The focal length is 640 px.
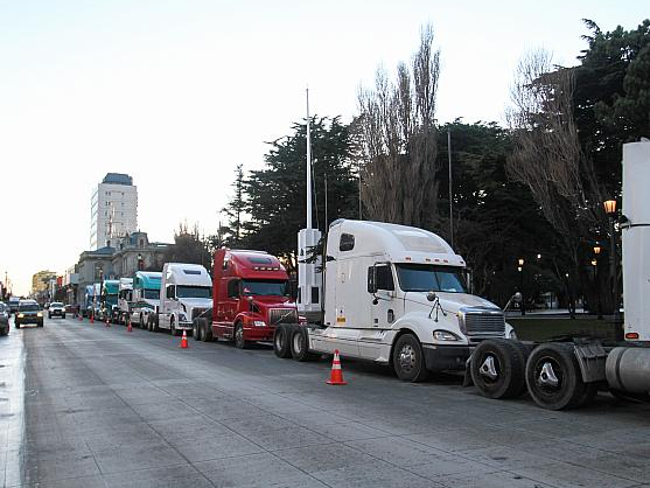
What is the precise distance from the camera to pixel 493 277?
45646mm

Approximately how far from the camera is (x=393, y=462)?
21.8 feet

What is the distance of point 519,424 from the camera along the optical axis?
29.1 feet

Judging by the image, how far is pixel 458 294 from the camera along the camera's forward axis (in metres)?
14.0

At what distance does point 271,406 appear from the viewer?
10.1 metres

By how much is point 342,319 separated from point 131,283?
34.3 metres

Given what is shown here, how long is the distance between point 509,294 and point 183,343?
40502 millimetres

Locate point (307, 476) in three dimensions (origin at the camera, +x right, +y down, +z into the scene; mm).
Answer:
(-169, 2238, 6143)

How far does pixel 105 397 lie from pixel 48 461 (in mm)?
4363

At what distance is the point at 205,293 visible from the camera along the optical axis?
31.5 meters

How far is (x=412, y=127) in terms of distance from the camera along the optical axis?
2803 centimetres

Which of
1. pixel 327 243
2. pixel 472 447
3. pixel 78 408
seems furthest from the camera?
pixel 327 243

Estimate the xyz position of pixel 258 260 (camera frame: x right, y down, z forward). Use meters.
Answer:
(-2.51, 0.64, 24.05)

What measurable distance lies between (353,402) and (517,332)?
19.5 m

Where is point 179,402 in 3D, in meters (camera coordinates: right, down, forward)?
(-2.42, 2.63, 10.60)

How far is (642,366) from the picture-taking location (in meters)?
8.83

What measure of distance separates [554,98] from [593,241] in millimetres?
7328

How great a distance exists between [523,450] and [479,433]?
93cm

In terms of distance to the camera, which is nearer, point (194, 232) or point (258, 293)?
point (258, 293)

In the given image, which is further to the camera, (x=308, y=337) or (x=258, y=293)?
(x=258, y=293)

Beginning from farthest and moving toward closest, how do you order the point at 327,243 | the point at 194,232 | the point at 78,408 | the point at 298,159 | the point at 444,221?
the point at 194,232
the point at 298,159
the point at 444,221
the point at 327,243
the point at 78,408

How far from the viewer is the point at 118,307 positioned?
46.3 metres

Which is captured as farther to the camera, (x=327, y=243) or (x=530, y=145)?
(x=530, y=145)
